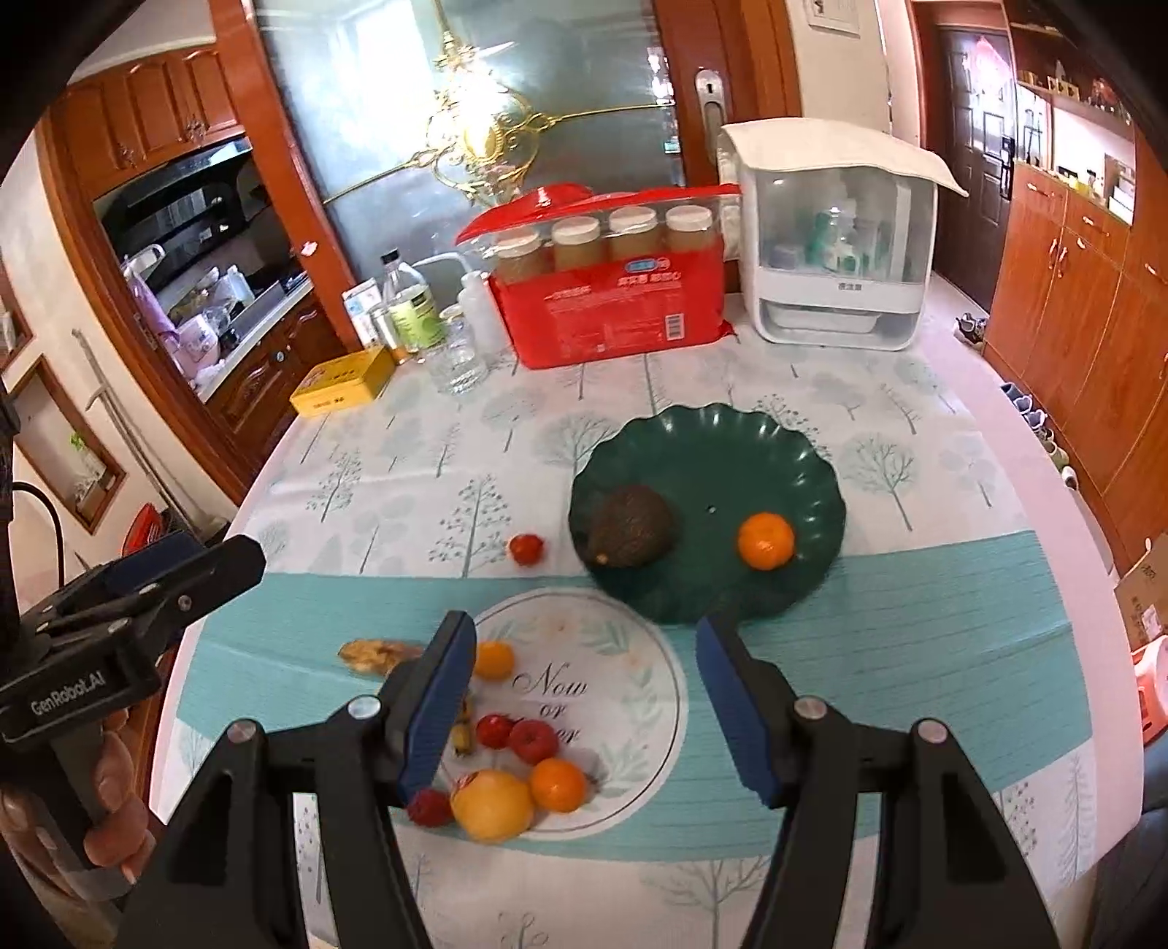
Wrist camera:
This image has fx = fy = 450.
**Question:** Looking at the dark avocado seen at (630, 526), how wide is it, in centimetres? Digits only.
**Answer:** 6.6

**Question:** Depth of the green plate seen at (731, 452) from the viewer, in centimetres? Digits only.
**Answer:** 41.4

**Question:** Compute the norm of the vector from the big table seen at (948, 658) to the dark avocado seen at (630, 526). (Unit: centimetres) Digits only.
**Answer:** 28.6

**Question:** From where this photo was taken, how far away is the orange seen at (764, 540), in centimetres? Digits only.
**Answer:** 31.9

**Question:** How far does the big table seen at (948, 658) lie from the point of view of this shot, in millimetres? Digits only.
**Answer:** 249

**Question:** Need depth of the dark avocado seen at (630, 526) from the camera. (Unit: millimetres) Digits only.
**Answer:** 332

